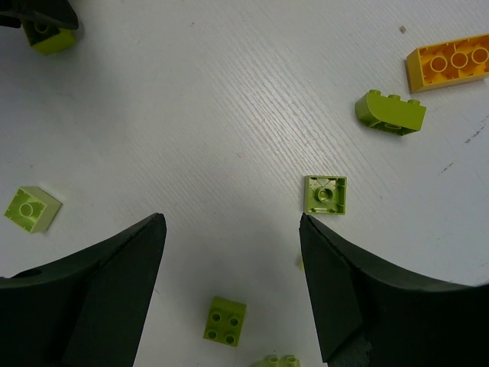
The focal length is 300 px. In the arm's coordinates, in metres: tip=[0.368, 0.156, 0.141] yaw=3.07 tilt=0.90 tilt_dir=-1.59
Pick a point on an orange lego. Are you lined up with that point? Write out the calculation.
Orange lego: at (457, 61)
Where the gripper would land if lowered straight down: (246, 208)
Error right in the image: about 0.173 m
Error up in the image: about 0.124 m
Image right, in the arm's axes = (cos(yaw), sin(yaw)) = (cos(3.07), sin(3.07)) = (-0.997, 0.072)
Image up, in the arm's axes = (-sin(yaw), cos(yaw)) = (-0.072, -0.997)
Move = error right * image right + error up * image up = 0.173 * (-0.997, 0.072) + 0.124 * (-0.072, -0.997) = (-0.181, -0.111) m
Target = tip + move = (0.368, 0.156) + (-0.181, -0.111) = (0.187, 0.045) m
Length of the move = sqrt((-0.181)^2 + (-0.111)^2) = 0.212 m
Lined up (within 0.02 m)? 0.212 >= 0.02, so no
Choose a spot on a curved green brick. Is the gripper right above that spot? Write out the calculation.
Curved green brick: at (396, 116)
Where the gripper would land if lowered straight down: (246, 208)
Error right in the image: about 0.119 m
Error up in the image: about 0.076 m
Image right, in the arm's axes = (cos(yaw), sin(yaw)) = (cos(3.07), sin(3.07)) = (-0.997, 0.072)
Image up, in the arm's axes = (-sin(yaw), cos(yaw)) = (-0.072, -0.997)
Move = error right * image right + error up * image up = 0.119 * (-0.997, 0.072) + 0.076 * (-0.072, -0.997) = (-0.124, -0.067) m
Target = tip + move = (0.368, 0.156) + (-0.124, -0.067) = (0.244, 0.089) m
Length of the move = sqrt((-0.124)^2 + (-0.067)^2) = 0.141 m
Lined up (within 0.02 m)? 0.141 >= 0.02, so no
